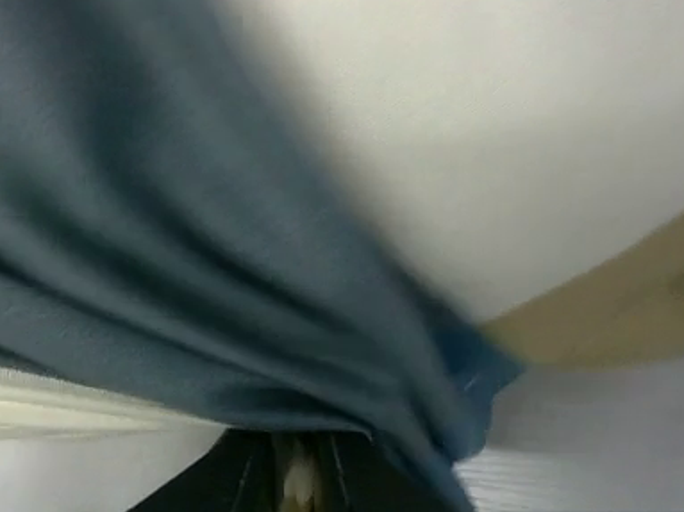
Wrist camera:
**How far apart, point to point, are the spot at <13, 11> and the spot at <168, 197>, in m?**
0.054 m

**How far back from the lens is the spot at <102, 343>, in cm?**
13.4 cm

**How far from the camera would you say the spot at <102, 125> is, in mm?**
148 mm

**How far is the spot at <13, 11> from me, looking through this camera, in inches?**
5.9 in

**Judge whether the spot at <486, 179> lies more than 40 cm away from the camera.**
no

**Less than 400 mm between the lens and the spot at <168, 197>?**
yes

